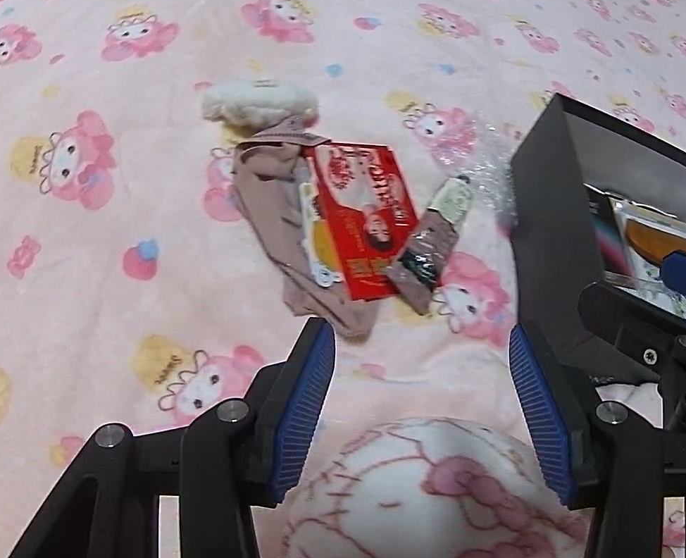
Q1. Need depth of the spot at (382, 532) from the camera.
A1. 14.7 cm.

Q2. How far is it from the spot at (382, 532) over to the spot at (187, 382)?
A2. 16.0 cm.

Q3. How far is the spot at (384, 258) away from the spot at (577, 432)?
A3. 26.4 cm.

